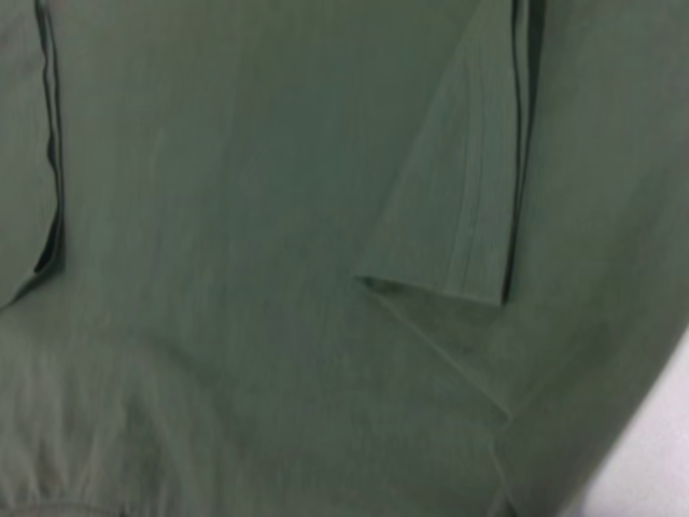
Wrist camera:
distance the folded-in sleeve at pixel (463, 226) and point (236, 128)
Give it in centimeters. 12.6 cm
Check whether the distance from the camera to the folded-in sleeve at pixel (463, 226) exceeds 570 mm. No
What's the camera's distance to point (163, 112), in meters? 0.330 m
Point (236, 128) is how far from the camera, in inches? 11.8 in
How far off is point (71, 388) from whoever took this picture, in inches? 12.9 in
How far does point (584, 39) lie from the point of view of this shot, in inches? 8.8 in
